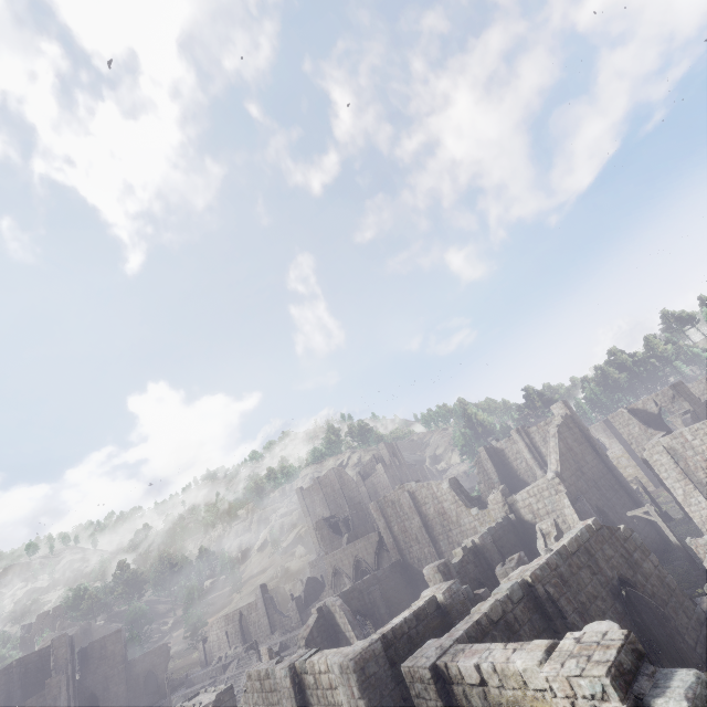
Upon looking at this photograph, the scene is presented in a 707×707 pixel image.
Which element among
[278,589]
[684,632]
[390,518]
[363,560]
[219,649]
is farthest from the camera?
[278,589]

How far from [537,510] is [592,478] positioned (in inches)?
232

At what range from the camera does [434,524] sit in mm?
33406

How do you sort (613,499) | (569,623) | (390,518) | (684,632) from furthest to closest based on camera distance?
(390,518), (613,499), (684,632), (569,623)

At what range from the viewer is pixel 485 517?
97.0 ft

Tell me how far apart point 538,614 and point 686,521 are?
33648 mm

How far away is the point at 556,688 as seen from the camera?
610cm

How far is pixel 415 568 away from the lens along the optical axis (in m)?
35.2

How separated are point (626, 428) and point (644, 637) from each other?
28.7m

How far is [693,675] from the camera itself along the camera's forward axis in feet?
17.7

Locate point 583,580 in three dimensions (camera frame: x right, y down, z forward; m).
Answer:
(8.45, 8.33, 12.97)

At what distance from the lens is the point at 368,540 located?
3997cm

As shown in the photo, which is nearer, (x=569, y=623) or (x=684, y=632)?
(x=569, y=623)

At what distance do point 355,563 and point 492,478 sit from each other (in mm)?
18601

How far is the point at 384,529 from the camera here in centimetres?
3784

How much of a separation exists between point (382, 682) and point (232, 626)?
51.2 m

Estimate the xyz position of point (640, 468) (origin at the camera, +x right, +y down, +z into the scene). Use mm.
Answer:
(41180, 16583, 50781)

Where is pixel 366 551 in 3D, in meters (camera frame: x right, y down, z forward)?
(1.44, 22.53, 40.16)

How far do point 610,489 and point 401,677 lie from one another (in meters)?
25.4

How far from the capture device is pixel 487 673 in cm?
762

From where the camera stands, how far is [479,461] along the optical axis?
4000cm

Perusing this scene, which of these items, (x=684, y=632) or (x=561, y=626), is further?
(x=684, y=632)

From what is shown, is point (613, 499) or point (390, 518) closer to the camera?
point (613, 499)
